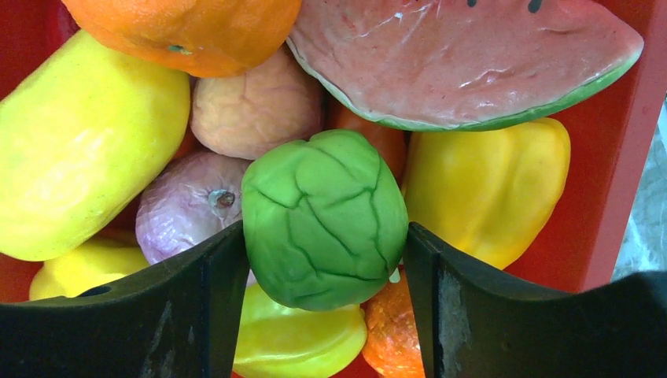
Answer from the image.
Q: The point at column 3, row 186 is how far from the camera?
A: 13.0cm
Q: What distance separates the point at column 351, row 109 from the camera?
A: 12.6cm
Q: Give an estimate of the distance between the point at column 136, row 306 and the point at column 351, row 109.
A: 9.1cm
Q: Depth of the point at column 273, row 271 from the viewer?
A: 11.6cm
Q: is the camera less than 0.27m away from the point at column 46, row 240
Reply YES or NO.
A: YES
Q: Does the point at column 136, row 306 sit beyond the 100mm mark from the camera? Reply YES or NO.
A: NO
